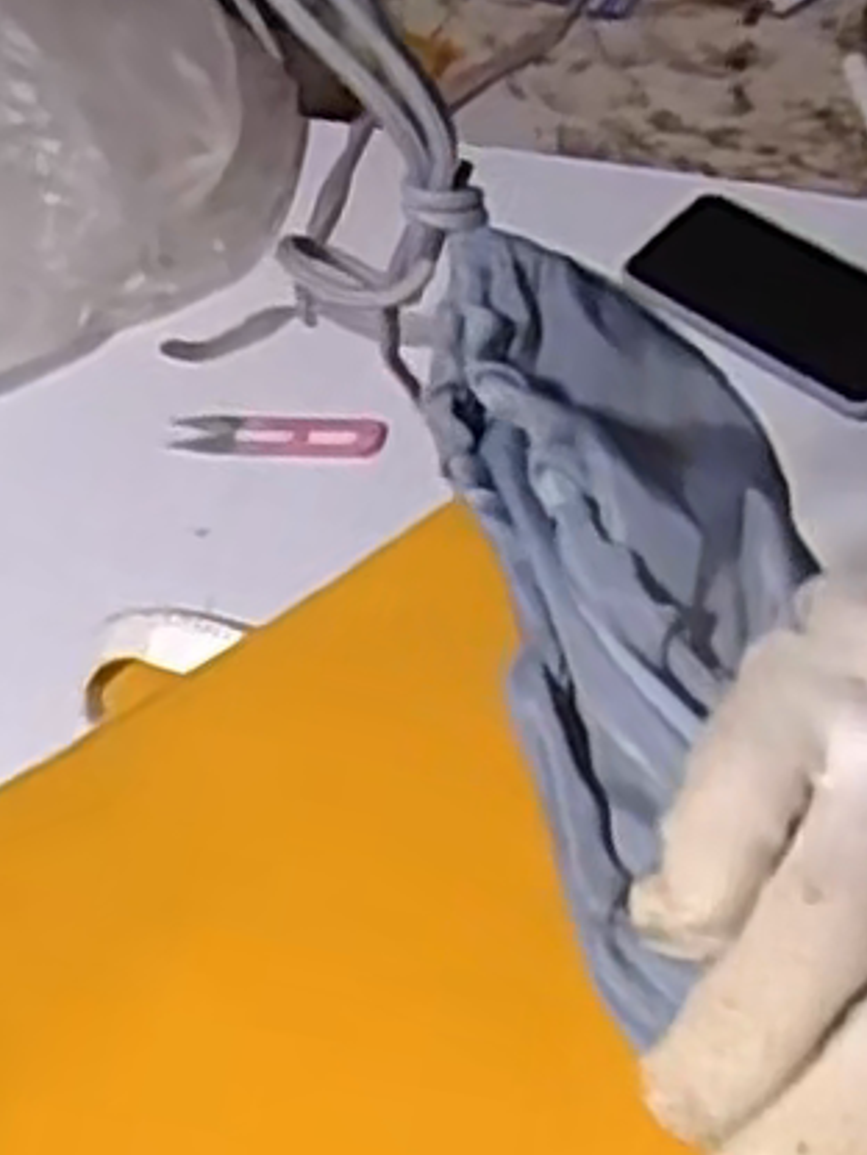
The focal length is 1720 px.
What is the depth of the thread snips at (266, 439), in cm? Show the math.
Edges: (170, 436), (387, 440)
Physical size ≈ 10.7 cm
Apparent size = sqrt((387 - 170)^2 + (440 - 436)^2) = 217 px
Depth = focal length * physical size / apparent size = 1720 * 10.7 / 217 = 84.8 cm
